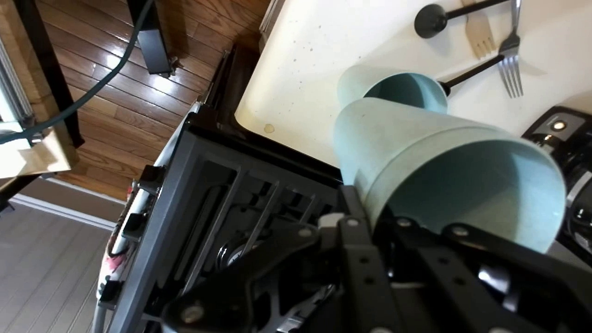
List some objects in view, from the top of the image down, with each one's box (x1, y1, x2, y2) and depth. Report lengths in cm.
1. metal fork: [498, 0, 524, 98], 43.3 cm
2. black spoon: [414, 0, 508, 38], 38.5 cm
3. wooden fork: [461, 0, 497, 59], 40.9 cm
4. black gas stove: [99, 46, 341, 332], 44.8 cm
5. black spoon: [438, 55, 504, 97], 42.2 cm

